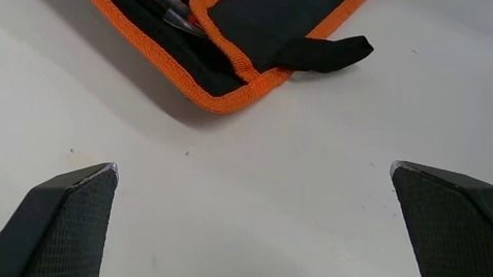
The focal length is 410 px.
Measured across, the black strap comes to 0.017 metres.
